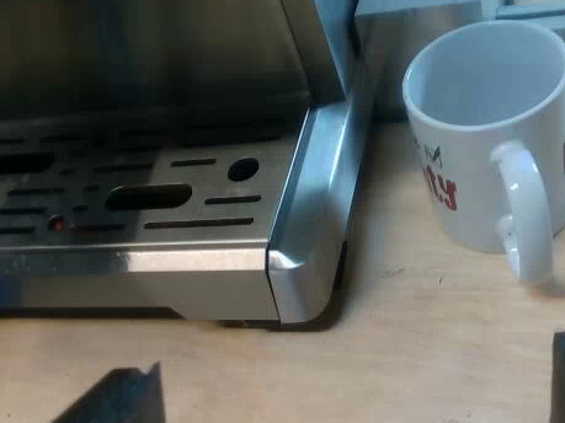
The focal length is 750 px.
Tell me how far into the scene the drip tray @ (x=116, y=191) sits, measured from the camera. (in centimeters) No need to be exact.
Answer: about 45 centimeters
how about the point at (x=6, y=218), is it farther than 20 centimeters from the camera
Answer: yes
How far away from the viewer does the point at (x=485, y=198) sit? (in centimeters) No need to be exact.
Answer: about 37 centimeters
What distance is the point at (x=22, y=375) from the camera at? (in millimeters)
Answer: about 457 millimeters
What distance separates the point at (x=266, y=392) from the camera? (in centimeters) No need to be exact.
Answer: about 39 centimeters
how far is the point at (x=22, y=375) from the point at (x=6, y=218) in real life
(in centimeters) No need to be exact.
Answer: about 9 centimeters
